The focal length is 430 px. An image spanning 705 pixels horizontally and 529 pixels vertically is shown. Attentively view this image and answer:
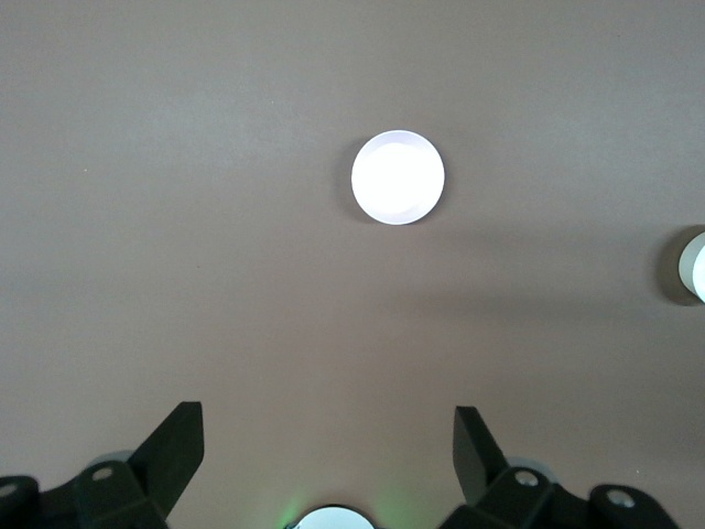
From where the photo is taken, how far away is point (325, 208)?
60.9cm

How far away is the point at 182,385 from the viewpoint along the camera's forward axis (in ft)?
2.209

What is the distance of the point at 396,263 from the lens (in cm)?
62.2

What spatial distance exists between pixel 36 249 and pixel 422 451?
2.197ft

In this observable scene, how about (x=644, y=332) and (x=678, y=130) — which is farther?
(x=644, y=332)

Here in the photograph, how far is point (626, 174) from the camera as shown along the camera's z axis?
22.99 inches

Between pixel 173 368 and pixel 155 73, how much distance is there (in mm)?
433

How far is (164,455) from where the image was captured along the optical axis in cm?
12.0

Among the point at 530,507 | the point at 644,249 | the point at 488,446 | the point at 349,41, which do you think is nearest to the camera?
the point at 530,507

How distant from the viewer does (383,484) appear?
2.292 feet

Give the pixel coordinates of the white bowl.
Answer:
(694, 268)

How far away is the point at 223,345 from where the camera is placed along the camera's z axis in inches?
25.86

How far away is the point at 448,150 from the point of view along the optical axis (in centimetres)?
58.7

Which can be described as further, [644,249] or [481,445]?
[644,249]

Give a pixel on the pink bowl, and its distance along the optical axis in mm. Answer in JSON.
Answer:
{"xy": [398, 176], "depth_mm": 584}

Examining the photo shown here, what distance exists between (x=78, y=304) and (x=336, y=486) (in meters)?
0.501

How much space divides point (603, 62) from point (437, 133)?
23.1 cm

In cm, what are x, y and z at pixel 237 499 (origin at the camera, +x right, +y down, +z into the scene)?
(-20.0, 38.9, 71.6)

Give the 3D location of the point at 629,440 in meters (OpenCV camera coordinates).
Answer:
(0.430, 0.269, 0.664)
